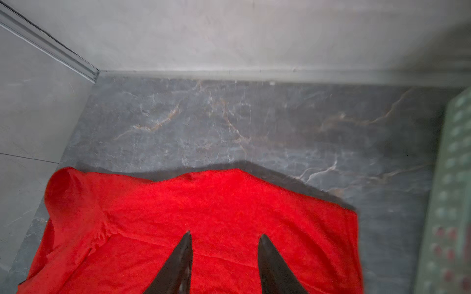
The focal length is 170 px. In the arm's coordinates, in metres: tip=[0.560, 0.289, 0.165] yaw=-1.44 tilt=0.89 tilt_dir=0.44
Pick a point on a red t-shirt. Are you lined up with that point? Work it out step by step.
Red t-shirt: pixel (203, 216)
Spot straight below the gripper: (262, 225)
Offset right in the picture ~ -0.087 m
Offset up in the picture ~ 0.011 m
Picture right, in the arm's axes = (cos(yaw), sin(yaw)) = (cos(-1.44), sin(-1.44)) = (0.130, -0.991)
Picture up, in the arm's axes = (-sin(yaw), cos(yaw)) = (0.991, 0.130)
Move = offset right * picture right + offset up * picture up = -0.087 * (0.130, -0.991) + 0.011 * (0.991, 0.130) = (0.000, 0.088) m
Target = tip + move = (0.560, 0.289) + (0.000, 0.088) = (0.560, 0.377) m
Distance to move = sqrt(0.000**2 + 0.088**2) = 0.088 m
Lined up (within 0.02 m)? 0.088 >= 0.02, so no
